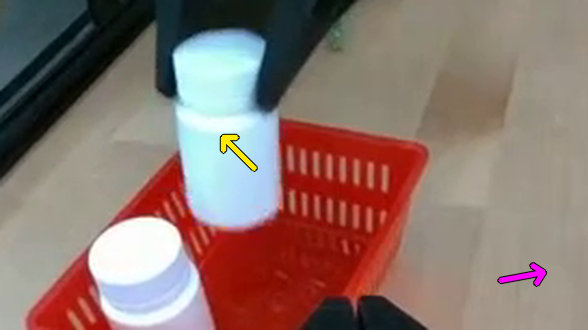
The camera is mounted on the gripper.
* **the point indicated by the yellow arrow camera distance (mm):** 256
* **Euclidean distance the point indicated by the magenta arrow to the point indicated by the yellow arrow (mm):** 168
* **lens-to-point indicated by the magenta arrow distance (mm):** 325
